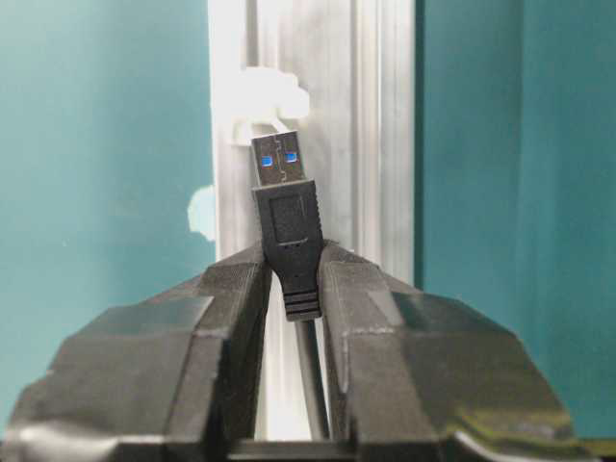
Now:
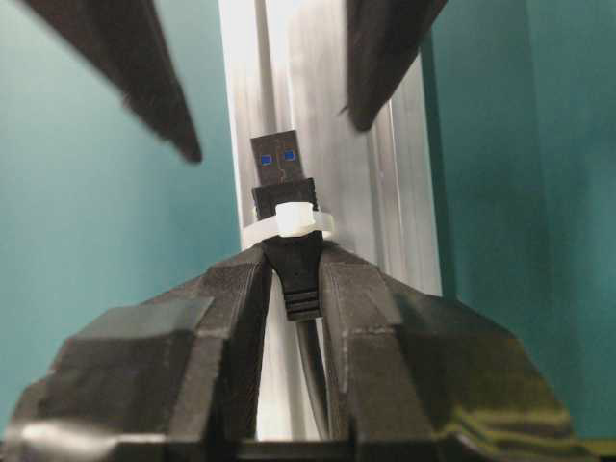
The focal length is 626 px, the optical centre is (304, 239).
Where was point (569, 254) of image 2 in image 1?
[538, 169]
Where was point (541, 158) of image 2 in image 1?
[523, 68]
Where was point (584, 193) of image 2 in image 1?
[561, 109]
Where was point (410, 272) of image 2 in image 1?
[381, 172]
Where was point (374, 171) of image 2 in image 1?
[355, 63]
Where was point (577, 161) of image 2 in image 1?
[557, 75]
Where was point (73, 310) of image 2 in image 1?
[23, 185]
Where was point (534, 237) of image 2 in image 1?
[507, 149]
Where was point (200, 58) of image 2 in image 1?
out of view
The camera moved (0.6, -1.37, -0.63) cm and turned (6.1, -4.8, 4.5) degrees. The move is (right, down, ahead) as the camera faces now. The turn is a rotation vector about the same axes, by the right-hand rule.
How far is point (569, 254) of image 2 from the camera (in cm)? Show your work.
Same point in image 1: (538, 169)
Lens distortion: small
Without the rotation = (538, 169) rotated by (-6.1, 4.8, -4.5) degrees = (594, 214)
Shift in y = 214 - 254 = -40 px
Pixels from centre = 214 - 239 = -25 px
Depth = (focal length * move down - pixels from centre * move ahead) / shift = (626 * (-1.37) - (-25) * (-0.63)) / (-40) = (-857.62 - 15.75) / (-40) = -873.37 / (-40) = 21.8 cm
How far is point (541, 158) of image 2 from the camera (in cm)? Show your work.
Same point in image 1: (523, 68)
Lens distortion: small
Without the rotation = (523, 68) rotated by (-6.1, 4.8, -4.5) degrees = (566, 115)
Shift in y = 115 - 158 = -43 px
Pixels from centre = 115 - 239 = -124 px
Depth = (focal length * move down - pixels from centre * move ahead) / shift = (626 * (-1.37) - (-124) * (-0.63)) / (-43) = (-857.62 - 78.12) / (-43) = -935.74 / (-43) = 21.8 cm
